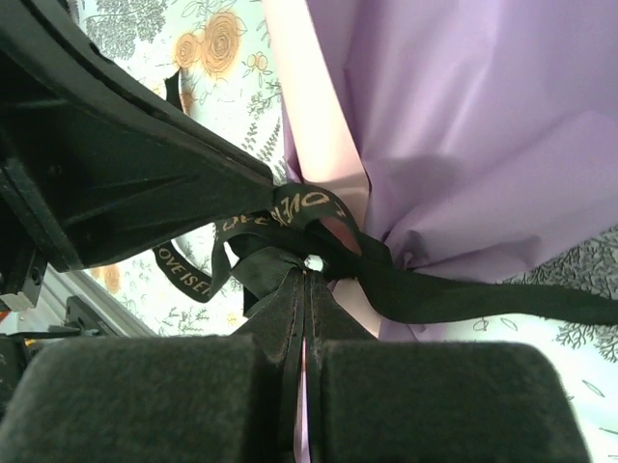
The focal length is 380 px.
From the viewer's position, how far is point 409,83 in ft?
0.483

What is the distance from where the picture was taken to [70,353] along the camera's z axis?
0.034m

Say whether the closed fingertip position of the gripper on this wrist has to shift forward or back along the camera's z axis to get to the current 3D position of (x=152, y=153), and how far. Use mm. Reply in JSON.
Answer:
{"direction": "back", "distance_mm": 20}

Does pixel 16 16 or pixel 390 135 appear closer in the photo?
pixel 16 16

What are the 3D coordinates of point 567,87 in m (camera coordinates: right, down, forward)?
(0.076, -0.043, 0.112)

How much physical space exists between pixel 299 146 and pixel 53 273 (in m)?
0.500

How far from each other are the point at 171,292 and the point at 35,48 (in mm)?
261

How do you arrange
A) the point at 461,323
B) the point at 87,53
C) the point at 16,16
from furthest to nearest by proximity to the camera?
the point at 461,323
the point at 87,53
the point at 16,16

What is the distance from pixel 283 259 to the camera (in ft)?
0.509

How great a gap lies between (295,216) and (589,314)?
12.0cm

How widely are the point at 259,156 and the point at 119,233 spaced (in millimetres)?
125

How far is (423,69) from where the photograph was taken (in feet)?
0.471

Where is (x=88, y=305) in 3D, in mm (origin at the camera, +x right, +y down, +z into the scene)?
(-261, 88, 442)

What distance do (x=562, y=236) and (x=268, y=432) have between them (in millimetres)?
99

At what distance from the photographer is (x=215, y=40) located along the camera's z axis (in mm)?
273

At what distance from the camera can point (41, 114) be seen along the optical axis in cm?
10.9

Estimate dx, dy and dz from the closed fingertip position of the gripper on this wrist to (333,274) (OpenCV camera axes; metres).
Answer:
(0.011, -0.001, 0.009)

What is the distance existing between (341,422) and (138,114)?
0.396ft

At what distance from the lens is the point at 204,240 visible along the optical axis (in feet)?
0.976

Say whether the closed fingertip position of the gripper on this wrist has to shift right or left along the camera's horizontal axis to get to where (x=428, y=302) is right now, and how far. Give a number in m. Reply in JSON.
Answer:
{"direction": "right", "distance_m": 0.048}

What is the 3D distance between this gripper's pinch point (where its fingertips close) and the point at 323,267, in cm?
1.0

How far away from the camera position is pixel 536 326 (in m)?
0.160

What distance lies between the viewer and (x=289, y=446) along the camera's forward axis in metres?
0.068

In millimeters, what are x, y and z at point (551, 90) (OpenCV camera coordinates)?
(74, -43, 115)

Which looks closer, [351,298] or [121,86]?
[121,86]

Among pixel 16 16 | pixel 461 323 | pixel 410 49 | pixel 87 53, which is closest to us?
pixel 16 16

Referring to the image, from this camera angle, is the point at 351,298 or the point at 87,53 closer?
the point at 87,53
